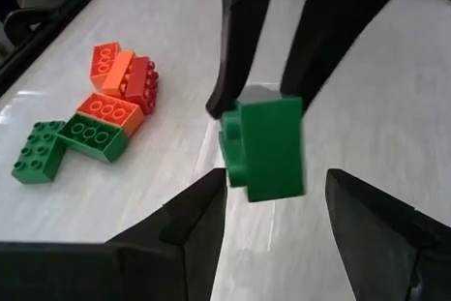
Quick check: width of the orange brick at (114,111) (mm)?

28 millimetres.

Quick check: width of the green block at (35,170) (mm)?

38 millimetres.

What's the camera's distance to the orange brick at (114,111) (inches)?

12.8 inches.

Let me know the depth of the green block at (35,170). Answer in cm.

29.2 centimetres.

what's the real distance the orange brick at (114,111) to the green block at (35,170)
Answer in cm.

9.1 centimetres.

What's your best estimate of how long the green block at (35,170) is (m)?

0.065 metres.

